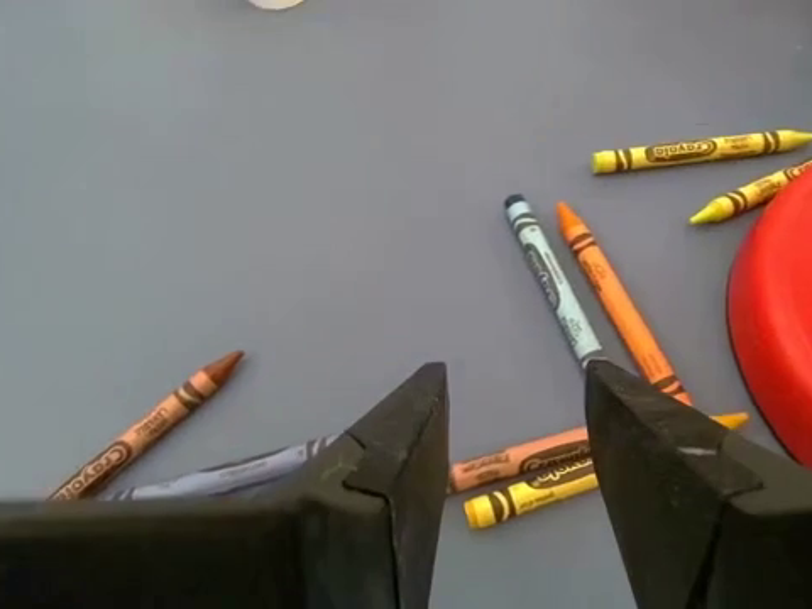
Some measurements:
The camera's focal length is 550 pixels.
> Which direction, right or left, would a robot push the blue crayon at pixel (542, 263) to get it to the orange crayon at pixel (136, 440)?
left
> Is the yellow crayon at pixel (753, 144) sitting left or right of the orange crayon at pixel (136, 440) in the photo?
right
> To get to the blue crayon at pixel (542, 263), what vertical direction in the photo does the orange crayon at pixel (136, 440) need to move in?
up
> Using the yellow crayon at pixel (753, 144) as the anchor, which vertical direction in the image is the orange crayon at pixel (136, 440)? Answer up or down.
down
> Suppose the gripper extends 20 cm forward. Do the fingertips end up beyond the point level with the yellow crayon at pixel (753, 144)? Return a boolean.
true
